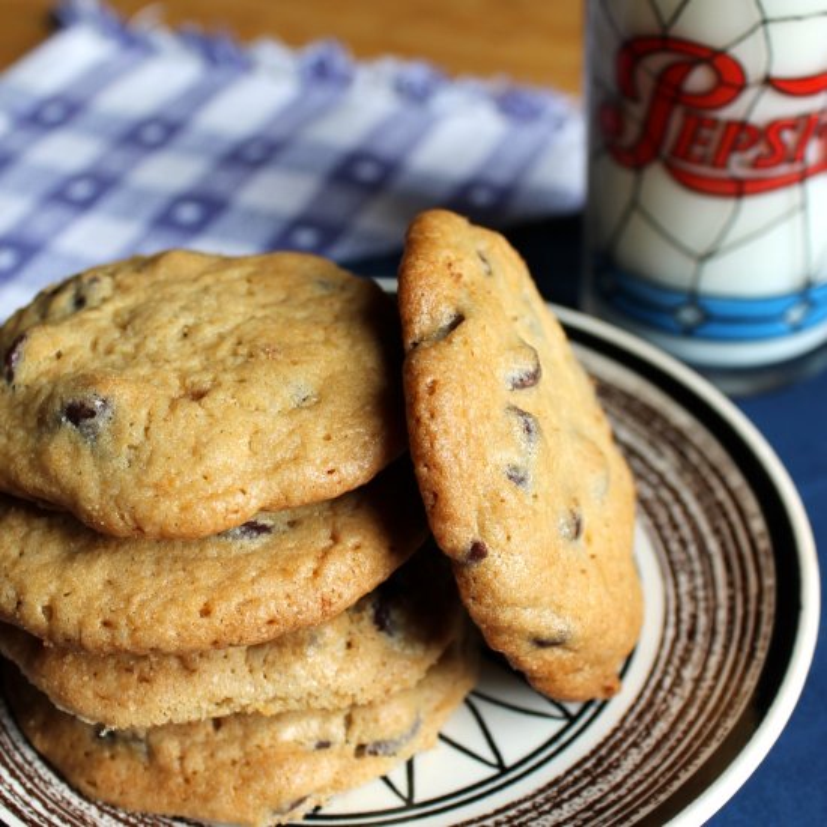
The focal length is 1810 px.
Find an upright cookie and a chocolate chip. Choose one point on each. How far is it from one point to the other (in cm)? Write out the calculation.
Upright cookie: at (516, 463), depth ≈ 25.2 cm
Chocolate chip: at (388, 743), depth ≈ 26.9 cm
Gap across the image ≈ 4.6 cm
Depth gap = 26.9 - 25.2 = 1.7 cm
Distance = sqrt(gap across the image^2 + depth gap^2) = sqrt(4.6^2 + 1.7^2) = 4.9 cm
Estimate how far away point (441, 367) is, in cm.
24.5
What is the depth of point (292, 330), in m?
0.266
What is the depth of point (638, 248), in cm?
35.2
